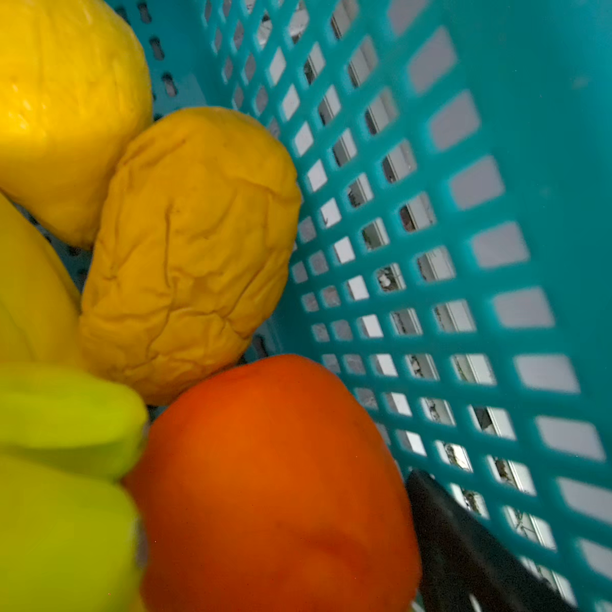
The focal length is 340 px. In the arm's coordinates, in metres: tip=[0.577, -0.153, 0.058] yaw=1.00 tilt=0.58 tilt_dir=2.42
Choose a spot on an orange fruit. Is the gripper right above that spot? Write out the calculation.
Orange fruit: at (267, 477)
Where the gripper would land: (254, 490)
Gap right in the picture ≈ -0.001 m
Gap up in the picture ≈ 0.014 m
Picture right, in the arm's axes = (cos(yaw), sin(yaw)) = (cos(1.00), sin(1.00)) = (0.540, 0.841)
Picture up, in the arm's axes = (-sin(yaw), cos(yaw)) = (-0.841, 0.540)
Move = gap right × picture right + gap up × picture up = -0.001 × (0.540, 0.841) + 0.014 × (-0.841, 0.540) = (-0.012, 0.007) m
Target = tip + move = (0.577, -0.153) + (-0.012, 0.007) = (0.565, -0.146) m
Distance to move = √((-0.012)² + 0.007²) = 0.014 m
Lined up (within 0.02 m)? 0.014 < 0.02, so yes
